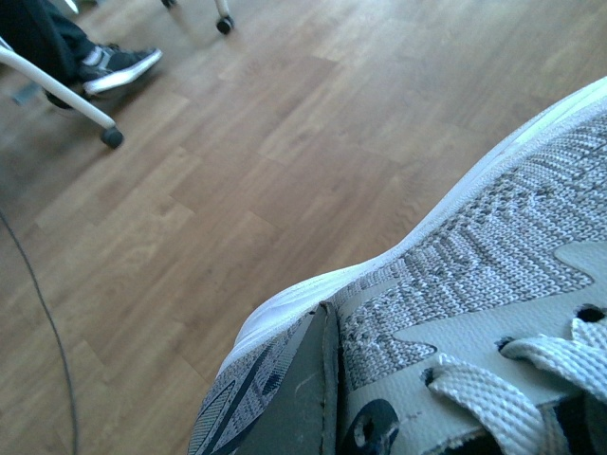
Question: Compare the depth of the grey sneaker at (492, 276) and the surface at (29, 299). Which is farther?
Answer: the surface at (29, 299)

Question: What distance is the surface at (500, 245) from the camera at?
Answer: 8.4 cm

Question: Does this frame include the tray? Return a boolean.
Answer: false

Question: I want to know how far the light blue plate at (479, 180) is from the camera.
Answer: light blue plate not found

